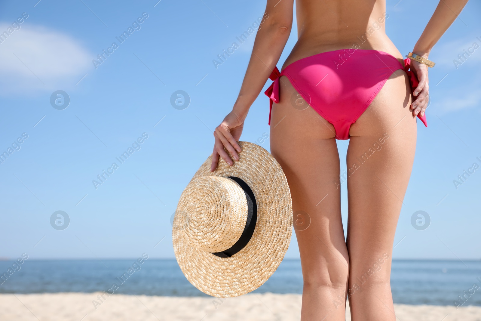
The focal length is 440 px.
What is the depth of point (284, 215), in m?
0.959
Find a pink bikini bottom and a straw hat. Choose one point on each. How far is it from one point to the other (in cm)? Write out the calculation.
Pink bikini bottom: at (341, 83), depth ≈ 90.1 cm
Straw hat: at (234, 223), depth ≈ 100.8 cm
Gap across the image ≈ 37.7 cm
Depth gap = 100.8 − 90.1 = 10.7 cm
Total distance = √(gap across the image² + depth gap²) = √(37.7² + 10.7²) = 39.2 cm
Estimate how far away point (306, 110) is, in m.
0.915
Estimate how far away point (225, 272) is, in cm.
107.6
